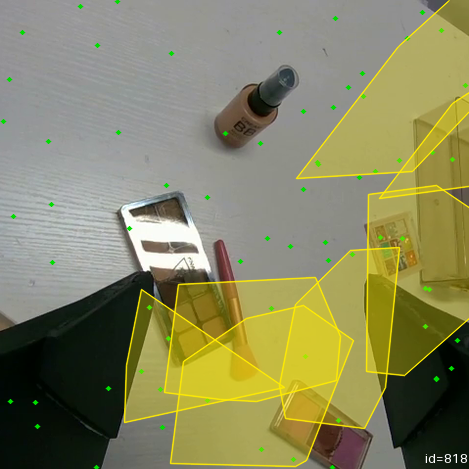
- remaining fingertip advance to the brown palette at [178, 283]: 8.2 cm
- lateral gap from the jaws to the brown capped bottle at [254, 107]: 0.9 cm to the left
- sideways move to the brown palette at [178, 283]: 6.8 cm to the left
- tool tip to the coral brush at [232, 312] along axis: 7.3 cm
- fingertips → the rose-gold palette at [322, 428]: 25.6 cm
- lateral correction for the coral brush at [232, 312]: 2.7 cm to the left
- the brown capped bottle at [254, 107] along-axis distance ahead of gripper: 19.3 cm
